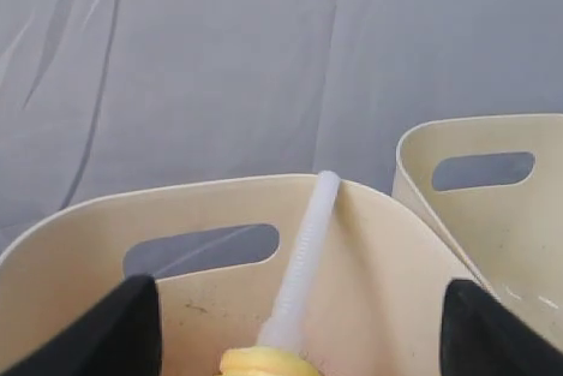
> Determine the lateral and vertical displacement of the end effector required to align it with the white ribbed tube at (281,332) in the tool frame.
8 mm left and 64 mm down
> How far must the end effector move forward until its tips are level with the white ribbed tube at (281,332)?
81 mm
